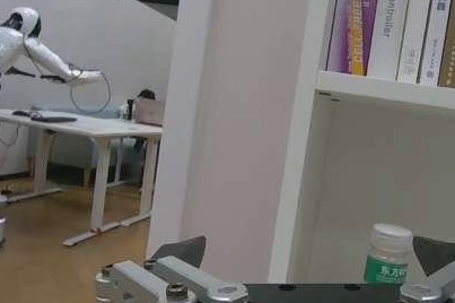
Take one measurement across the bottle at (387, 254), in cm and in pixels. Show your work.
Physical size ≈ 3.9 cm
Opposite edges: (370, 251), (409, 258)
Apparent size = sqrt((409 - 370)^2 + (258 - 251)^2) = 40 px
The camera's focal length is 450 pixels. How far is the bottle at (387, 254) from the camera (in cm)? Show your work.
Depth = focal length * physical size / apparent size = 450 * 3.9 / 40 = 43.9 cm
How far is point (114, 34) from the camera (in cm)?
497.6
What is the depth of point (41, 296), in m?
2.066
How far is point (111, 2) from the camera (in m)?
4.907
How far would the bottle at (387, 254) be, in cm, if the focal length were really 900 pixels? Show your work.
Depth = focal length * physical size / apparent size = 900 * 3.9 / 40 = 87.8 cm
